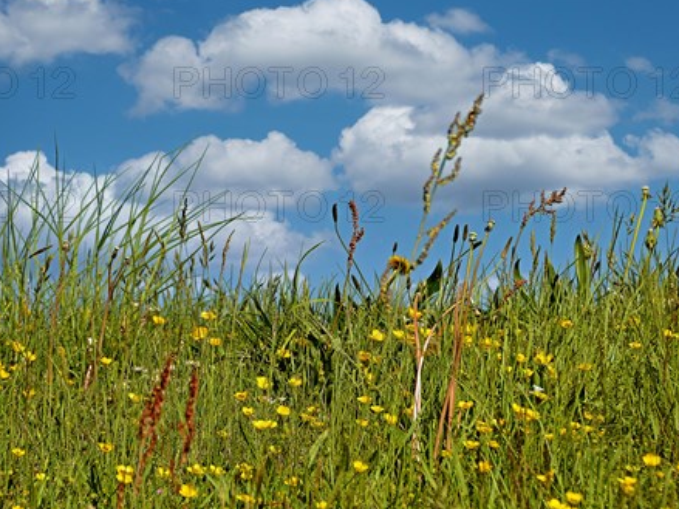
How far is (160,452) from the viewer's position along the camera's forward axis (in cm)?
309

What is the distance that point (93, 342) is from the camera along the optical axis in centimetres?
415

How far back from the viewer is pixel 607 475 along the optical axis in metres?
2.79

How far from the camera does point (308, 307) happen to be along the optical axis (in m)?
4.90

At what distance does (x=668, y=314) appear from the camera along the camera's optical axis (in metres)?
4.26

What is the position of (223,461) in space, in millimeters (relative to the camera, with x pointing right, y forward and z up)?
(-375, 3135, -670)

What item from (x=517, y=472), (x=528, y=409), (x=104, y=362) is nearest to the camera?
(x=517, y=472)

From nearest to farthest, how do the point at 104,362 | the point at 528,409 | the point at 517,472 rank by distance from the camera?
the point at 517,472
the point at 528,409
the point at 104,362

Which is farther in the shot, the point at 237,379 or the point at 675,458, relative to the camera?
the point at 237,379

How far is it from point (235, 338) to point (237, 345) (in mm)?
53

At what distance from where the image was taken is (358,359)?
3502mm

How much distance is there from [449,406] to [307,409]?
25.3 inches

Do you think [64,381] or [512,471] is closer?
[512,471]

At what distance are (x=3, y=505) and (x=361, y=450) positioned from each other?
3.53ft

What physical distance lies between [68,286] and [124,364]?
1729 mm

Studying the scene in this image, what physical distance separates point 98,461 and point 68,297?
2.16m

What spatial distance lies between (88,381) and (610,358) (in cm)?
199

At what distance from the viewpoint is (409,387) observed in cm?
357

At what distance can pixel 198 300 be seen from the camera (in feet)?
15.3

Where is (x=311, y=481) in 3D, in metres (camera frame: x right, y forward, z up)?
(-0.08, 2.71, -0.63)

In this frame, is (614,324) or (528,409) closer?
(528,409)

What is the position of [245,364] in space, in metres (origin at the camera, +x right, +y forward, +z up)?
(-0.44, 4.47, -0.51)

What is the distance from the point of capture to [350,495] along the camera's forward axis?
252 cm
